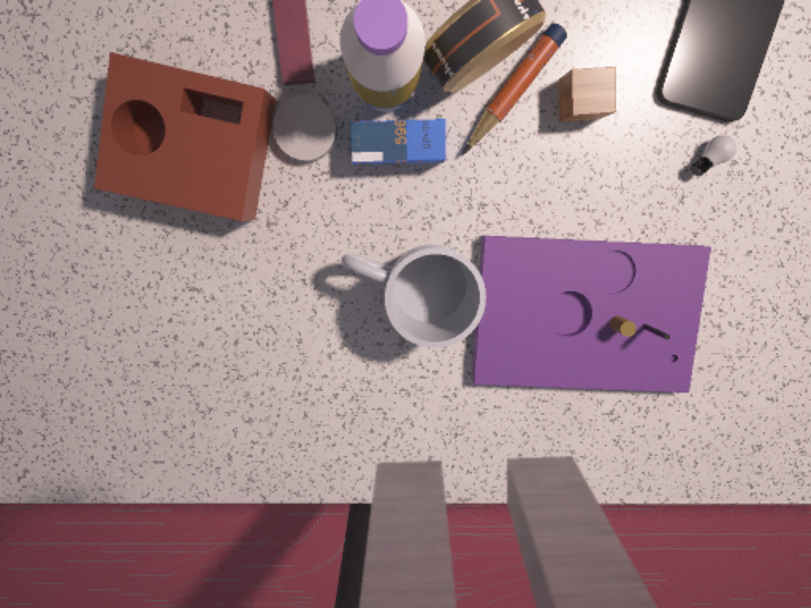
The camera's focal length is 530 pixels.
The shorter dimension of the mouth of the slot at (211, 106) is 1.7 cm.
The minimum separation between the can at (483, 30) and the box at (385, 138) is 1.9 cm.
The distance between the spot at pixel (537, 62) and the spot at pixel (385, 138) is 13.1 cm.
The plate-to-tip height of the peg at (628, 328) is 2.2 cm.
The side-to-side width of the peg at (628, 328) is 1.3 cm.
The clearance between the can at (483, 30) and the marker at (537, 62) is 0.9 cm.
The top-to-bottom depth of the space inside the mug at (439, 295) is 6.0 cm.
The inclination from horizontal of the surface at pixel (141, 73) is 0°.
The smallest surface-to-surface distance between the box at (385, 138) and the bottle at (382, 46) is 1.2 cm.
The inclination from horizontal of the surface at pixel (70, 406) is 0°.
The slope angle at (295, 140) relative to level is 0°.
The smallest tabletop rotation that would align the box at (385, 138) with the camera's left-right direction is 2°.
